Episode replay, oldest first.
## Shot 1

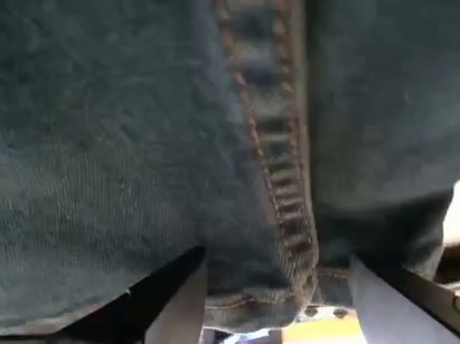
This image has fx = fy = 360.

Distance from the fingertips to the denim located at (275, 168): 4.0 cm.
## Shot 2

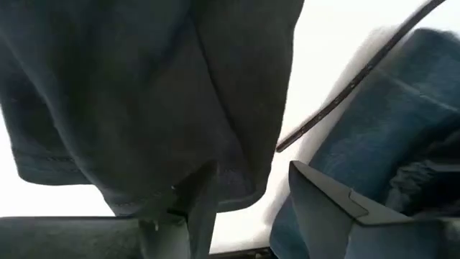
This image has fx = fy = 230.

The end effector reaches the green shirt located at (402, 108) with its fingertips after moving 9.2 cm to the right, 2.0 cm up and 3.7 cm forward.
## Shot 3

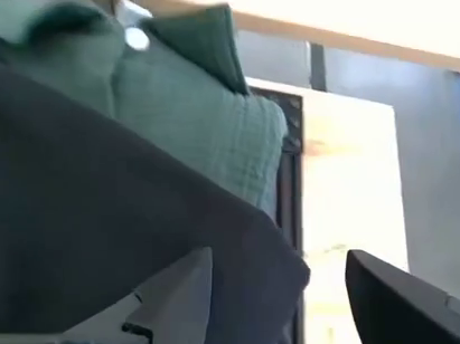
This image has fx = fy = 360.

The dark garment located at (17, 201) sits 9.8 cm from the gripper's fingertips.
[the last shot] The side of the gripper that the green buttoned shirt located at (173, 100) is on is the left.
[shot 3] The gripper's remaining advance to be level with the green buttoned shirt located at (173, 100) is 9.1 cm.
